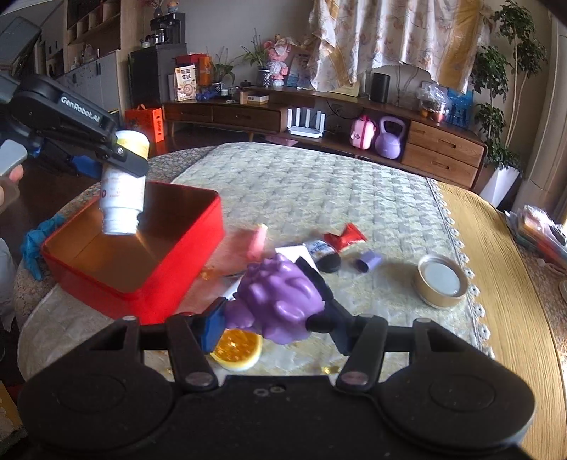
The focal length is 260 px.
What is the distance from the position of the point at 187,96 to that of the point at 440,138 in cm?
194.7

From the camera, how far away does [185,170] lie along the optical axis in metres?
0.514

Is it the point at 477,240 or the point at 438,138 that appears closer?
the point at 477,240

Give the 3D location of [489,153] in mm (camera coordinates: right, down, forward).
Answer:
(1242, -519, 1121)

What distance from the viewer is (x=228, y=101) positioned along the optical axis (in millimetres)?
1744

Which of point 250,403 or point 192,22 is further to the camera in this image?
point 192,22

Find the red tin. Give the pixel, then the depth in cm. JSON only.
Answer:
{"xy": [198, 226], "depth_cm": 27.0}

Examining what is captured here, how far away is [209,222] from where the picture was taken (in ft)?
0.954

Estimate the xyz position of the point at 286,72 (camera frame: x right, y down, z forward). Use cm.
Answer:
(5.7, -125.6, 167.3)

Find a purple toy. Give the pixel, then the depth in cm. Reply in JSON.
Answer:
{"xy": [279, 297], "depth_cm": 11.5}

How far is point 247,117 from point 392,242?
1661 millimetres

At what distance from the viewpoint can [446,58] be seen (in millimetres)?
1086

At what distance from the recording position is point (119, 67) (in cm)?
188.0

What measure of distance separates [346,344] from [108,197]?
21.0cm

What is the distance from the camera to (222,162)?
1.719 feet

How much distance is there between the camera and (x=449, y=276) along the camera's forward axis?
0.904 feet

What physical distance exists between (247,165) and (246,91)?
1.454 meters

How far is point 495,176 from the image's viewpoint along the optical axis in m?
1.154

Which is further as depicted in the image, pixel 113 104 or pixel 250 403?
pixel 113 104
